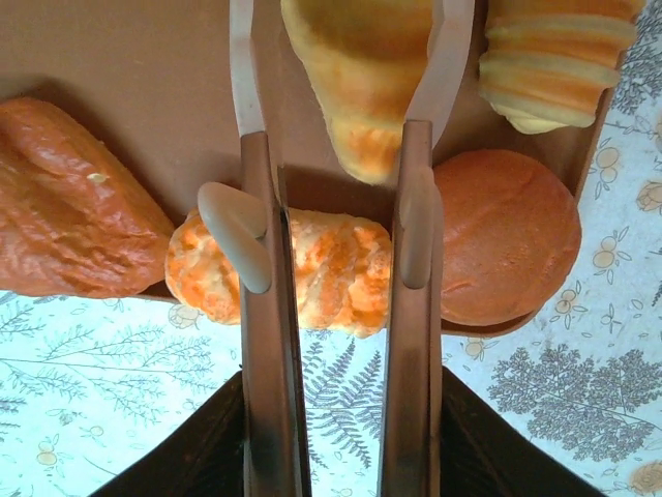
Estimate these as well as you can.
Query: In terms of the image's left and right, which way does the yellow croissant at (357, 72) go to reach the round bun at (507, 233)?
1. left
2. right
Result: 2
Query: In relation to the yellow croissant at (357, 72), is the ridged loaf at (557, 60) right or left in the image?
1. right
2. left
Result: 1
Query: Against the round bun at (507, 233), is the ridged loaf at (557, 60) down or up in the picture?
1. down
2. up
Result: 2
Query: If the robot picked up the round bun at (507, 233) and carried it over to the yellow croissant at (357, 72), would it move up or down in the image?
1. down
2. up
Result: 2
